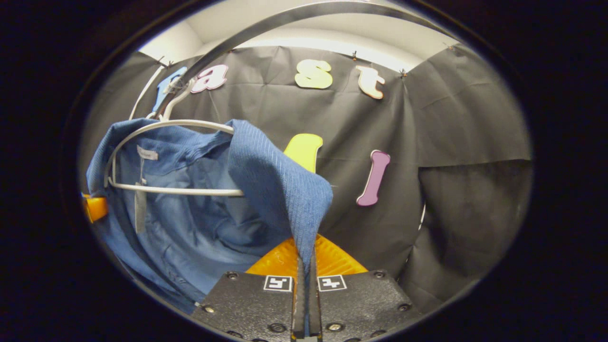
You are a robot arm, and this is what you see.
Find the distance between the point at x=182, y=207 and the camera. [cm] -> 16.1 centimetres
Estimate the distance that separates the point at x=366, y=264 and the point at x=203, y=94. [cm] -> 130.9 centimetres
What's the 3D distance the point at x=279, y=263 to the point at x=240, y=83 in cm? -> 79.1 centimetres
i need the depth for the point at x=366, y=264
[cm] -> 64.8 centimetres
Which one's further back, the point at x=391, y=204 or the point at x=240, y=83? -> the point at x=391, y=204
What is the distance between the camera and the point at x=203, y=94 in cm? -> 50.8 centimetres
